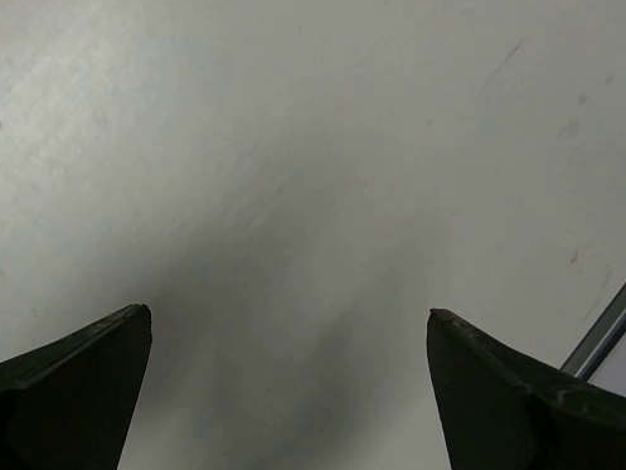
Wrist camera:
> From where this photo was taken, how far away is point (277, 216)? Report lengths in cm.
22.0
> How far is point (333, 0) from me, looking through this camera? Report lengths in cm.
21.9
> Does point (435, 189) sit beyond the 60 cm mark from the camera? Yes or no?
no
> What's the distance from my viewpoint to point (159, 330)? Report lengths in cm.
20.6
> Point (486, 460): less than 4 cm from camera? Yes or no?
no
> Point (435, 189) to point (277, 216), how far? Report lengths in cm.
8.2
